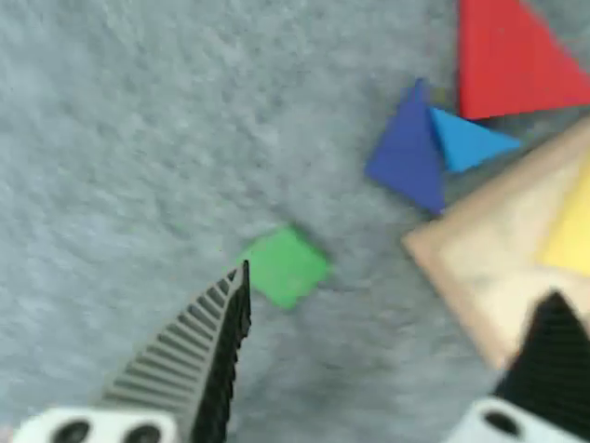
- direct distance the little light blue triangle at (468, 141)–the green square at (285, 266): 4.2 inches
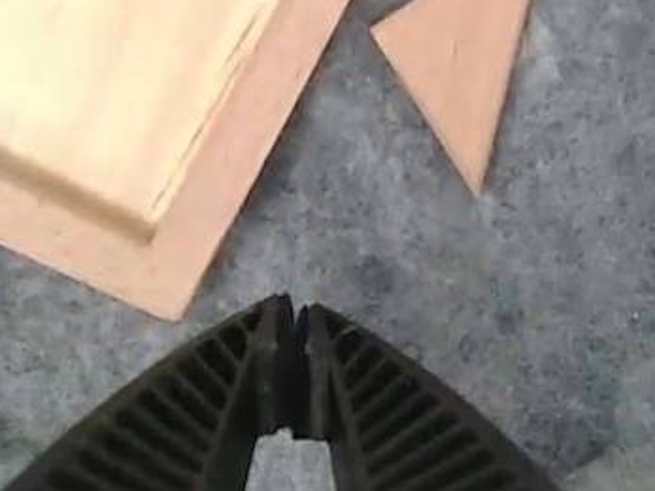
- direct distance the brown triangle at (469, 59)–pixel (291, 74): 1.2 inches
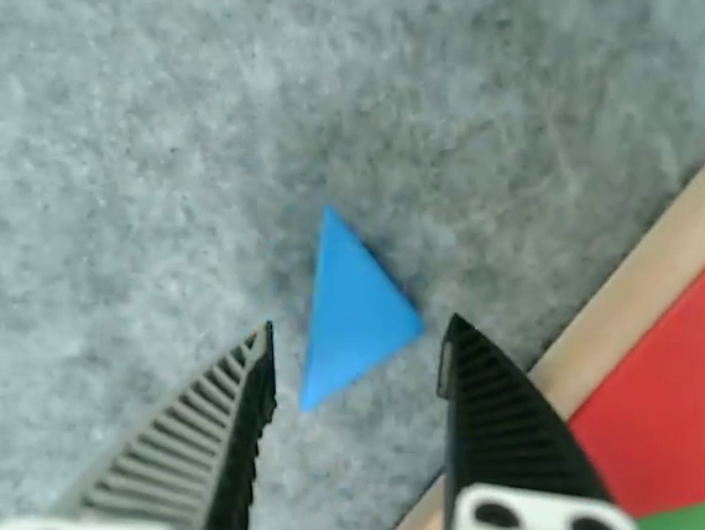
- direct distance the light blue triangle at (355, 308)–pixel (604, 166): 2.4 inches
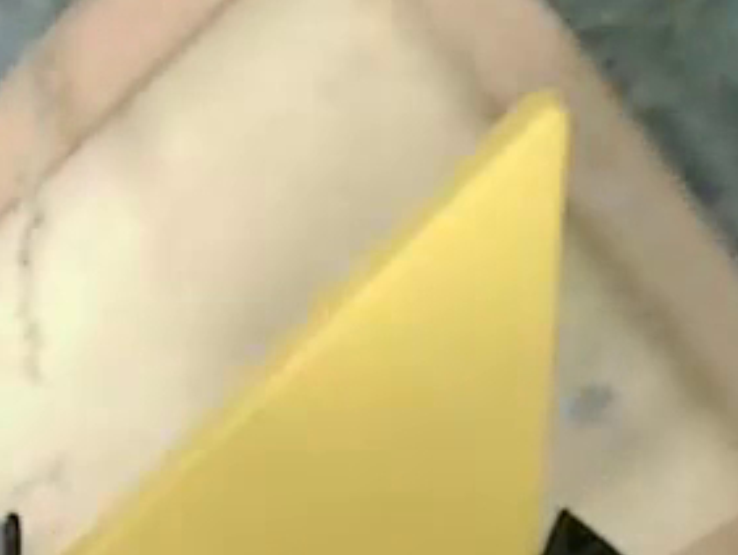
- direct distance the square wooden tray at (1, 159)–pixel (143, 435): 1.7 inches
